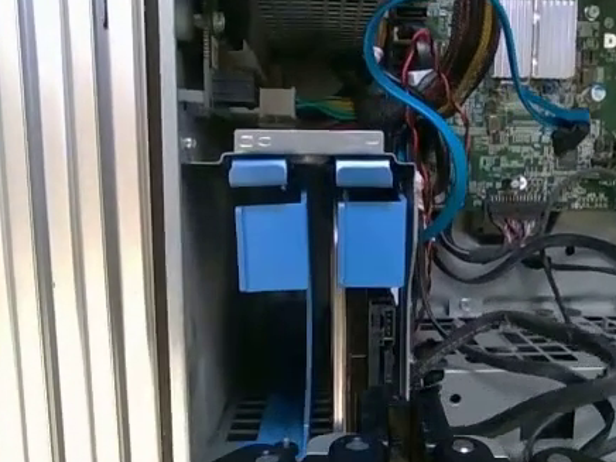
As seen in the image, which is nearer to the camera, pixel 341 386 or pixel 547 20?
pixel 341 386

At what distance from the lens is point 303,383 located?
272 mm

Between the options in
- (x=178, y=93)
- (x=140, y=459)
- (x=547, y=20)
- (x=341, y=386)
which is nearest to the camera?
(x=178, y=93)

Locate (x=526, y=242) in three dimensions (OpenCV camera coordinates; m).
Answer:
(0.118, 0.006, 0.293)

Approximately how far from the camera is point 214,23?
0.593 ft

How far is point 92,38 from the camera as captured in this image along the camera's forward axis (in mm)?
322

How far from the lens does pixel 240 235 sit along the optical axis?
16.8 centimetres

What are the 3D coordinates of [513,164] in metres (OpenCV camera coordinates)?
(0.112, -0.036, 0.297)

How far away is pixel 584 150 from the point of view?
0.296 meters

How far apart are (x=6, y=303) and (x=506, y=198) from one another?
29.1 centimetres

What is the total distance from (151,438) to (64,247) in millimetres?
125

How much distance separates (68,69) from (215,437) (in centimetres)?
22.3

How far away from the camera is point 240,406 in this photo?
9.97 inches

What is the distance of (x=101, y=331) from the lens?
33.7 centimetres

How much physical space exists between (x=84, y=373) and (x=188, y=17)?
0.804 feet

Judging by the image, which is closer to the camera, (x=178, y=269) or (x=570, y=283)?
(x=178, y=269)

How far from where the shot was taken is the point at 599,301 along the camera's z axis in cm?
31.3

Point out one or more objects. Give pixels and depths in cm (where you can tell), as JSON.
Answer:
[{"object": "disk", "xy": [372, 243], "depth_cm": 16.8}, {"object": "blue data cable", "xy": [502, 17]}]
